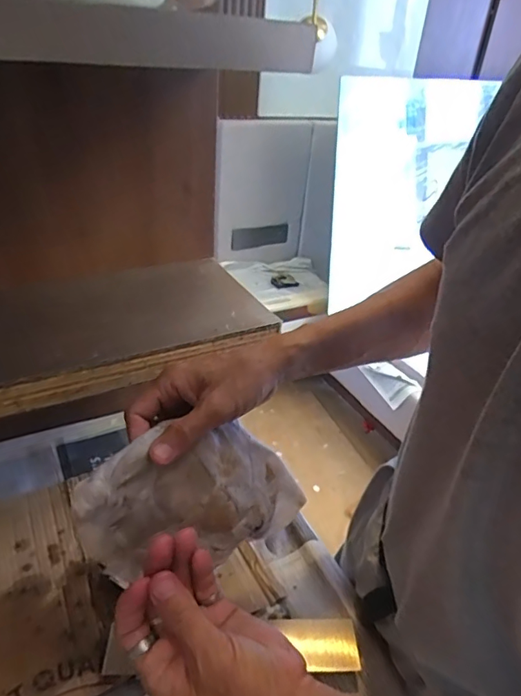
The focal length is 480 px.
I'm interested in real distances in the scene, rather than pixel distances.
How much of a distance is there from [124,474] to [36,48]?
0.287 meters

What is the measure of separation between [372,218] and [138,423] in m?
1.579

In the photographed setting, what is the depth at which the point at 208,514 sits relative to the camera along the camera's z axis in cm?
36.8

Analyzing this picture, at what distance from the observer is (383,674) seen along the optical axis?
1.521ft

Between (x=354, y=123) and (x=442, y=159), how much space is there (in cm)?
62.9

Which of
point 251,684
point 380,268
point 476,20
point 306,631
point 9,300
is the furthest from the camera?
point 476,20

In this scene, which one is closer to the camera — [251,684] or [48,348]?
[251,684]

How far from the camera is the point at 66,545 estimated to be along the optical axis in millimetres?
557

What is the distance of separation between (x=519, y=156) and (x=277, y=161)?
168.5cm

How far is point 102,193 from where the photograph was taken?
54.6 centimetres

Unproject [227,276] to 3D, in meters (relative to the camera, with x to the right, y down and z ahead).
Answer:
(-0.045, -0.096, 0.650)

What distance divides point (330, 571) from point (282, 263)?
151.9cm

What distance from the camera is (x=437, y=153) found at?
197.8 centimetres

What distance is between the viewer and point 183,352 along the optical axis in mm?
510

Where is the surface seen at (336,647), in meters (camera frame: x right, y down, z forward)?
(0.073, 0.285, 0.458)

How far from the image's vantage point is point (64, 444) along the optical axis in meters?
0.686

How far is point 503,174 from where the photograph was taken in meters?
0.249

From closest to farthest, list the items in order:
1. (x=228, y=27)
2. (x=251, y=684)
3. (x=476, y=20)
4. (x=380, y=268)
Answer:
(x=251, y=684)
(x=228, y=27)
(x=380, y=268)
(x=476, y=20)

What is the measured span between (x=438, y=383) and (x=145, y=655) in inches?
9.77

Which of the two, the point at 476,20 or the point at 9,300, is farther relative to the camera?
the point at 476,20

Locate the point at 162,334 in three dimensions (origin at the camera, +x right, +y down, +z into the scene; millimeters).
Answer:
(-105, -14, 518)

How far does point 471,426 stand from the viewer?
256 millimetres

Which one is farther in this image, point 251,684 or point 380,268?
point 380,268
